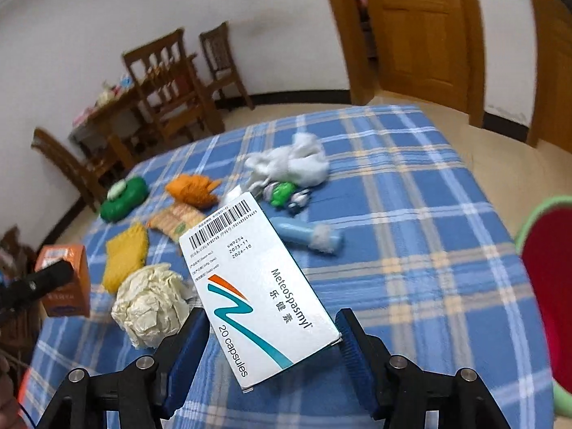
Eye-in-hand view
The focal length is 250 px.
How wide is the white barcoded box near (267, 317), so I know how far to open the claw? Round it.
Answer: 5 cm.
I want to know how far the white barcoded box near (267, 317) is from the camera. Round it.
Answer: 10 cm.
